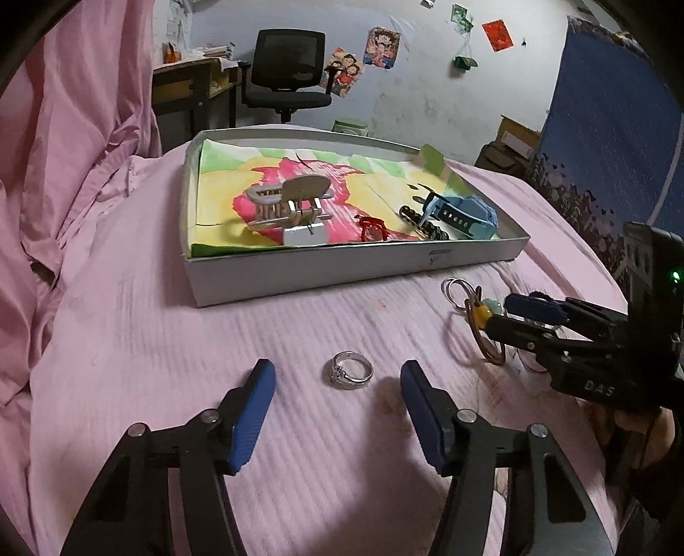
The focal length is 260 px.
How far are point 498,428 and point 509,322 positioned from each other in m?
0.102

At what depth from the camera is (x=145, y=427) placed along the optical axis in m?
0.061

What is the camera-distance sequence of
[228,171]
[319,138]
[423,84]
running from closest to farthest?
[228,171] → [319,138] → [423,84]

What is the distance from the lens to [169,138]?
3.702ft

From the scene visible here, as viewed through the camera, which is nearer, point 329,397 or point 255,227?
point 329,397

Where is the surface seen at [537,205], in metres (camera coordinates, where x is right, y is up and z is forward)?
(0.483, 0.225, 0.474)

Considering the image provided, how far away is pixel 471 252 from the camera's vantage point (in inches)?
7.95

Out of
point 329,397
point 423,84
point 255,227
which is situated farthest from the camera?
point 423,84

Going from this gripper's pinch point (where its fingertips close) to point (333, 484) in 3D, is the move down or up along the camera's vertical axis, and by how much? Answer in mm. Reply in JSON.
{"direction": "down", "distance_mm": 35}

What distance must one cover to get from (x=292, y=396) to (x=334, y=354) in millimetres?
31

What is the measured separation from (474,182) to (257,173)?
1.431 ft

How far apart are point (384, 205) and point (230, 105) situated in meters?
1.841

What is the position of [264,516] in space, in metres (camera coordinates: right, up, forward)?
(-0.026, -0.077, 0.066)

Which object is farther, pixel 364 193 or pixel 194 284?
pixel 364 193

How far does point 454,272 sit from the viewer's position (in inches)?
8.35

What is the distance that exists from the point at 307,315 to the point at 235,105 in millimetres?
1978

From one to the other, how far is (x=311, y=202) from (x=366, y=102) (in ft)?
6.948

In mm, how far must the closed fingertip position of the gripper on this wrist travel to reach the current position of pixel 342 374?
12

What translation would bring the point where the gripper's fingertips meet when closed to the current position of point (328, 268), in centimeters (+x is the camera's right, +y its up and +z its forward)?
(-0.5, 5.2, 1.7)

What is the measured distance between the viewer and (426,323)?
0.157 meters

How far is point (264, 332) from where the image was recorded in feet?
0.423

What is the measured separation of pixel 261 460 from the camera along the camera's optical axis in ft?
0.273

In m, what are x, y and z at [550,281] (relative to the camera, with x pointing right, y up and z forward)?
(0.278, 0.022, 0.262)

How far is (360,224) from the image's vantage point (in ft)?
0.713

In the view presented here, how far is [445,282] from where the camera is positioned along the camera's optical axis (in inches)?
7.86

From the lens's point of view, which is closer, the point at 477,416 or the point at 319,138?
the point at 477,416

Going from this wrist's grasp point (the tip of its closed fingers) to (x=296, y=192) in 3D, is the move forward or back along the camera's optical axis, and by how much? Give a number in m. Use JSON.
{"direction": "forward", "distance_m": 0.020}
